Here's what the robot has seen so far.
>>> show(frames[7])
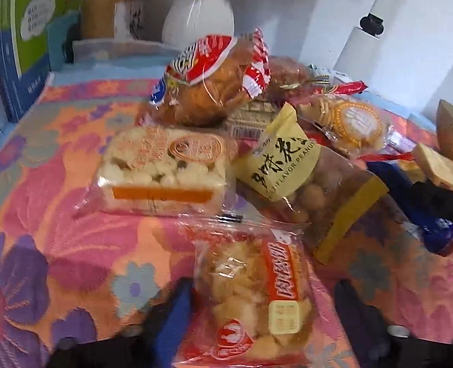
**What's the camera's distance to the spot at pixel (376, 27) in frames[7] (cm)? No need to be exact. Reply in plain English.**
Roughly 24 centimetres from the viewpoint.

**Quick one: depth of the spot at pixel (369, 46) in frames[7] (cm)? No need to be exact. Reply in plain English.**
Around 26 centimetres.

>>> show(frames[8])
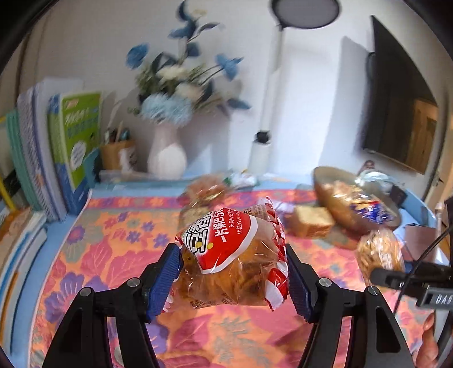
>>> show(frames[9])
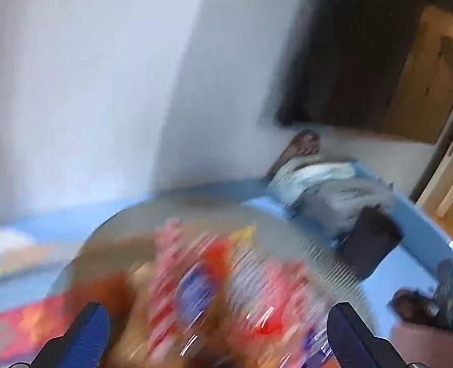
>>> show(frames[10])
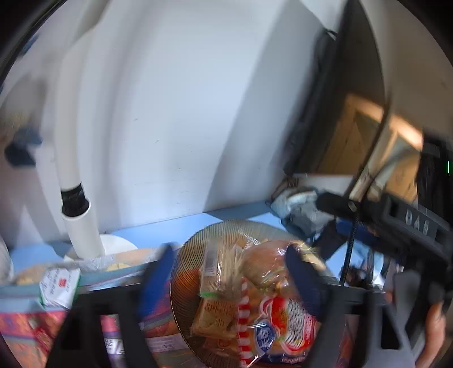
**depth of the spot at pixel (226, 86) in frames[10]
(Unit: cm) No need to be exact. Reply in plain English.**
That's 24 centimetres.

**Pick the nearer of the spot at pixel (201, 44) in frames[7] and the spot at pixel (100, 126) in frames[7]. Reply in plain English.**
The spot at pixel (201, 44) in frames[7] is in front.

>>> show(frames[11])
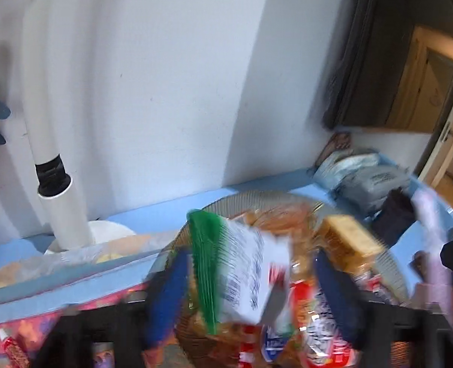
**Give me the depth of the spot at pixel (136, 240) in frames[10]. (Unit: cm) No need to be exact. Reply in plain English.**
Roughly 28 centimetres.

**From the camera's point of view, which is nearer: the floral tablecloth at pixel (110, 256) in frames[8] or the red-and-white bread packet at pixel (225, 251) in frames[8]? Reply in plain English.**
The nearer one is the red-and-white bread packet.

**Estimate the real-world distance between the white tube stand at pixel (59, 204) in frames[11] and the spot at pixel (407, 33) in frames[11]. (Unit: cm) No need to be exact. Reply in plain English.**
Just about 61 centimetres.

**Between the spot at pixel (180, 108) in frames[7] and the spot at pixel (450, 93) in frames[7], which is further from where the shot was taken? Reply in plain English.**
The spot at pixel (450, 93) in frames[7] is farther.

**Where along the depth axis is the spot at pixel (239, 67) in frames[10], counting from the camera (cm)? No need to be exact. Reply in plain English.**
Estimated at 23 centimetres.

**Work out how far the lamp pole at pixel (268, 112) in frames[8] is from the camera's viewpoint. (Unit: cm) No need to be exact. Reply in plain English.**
Around 45 centimetres.

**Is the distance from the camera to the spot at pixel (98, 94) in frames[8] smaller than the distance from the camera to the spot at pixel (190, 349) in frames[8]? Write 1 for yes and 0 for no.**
0

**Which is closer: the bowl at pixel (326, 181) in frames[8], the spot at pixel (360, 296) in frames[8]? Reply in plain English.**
The spot at pixel (360, 296) in frames[8], it seems.

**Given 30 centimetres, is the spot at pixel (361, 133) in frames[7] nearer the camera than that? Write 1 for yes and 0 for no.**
1

